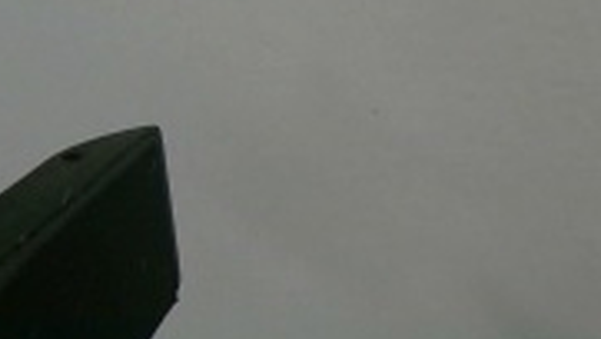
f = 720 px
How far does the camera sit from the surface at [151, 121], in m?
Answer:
Maybe 0.204 m.
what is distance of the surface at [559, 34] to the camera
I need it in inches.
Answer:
I'd estimate 7.3 in.
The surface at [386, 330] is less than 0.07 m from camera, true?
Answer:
No
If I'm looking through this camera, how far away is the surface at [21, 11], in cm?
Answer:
23.0 cm, roughly.
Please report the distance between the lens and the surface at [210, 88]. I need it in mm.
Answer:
About 204 mm.
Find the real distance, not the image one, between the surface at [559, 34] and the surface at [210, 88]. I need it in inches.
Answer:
Around 3.8 in.
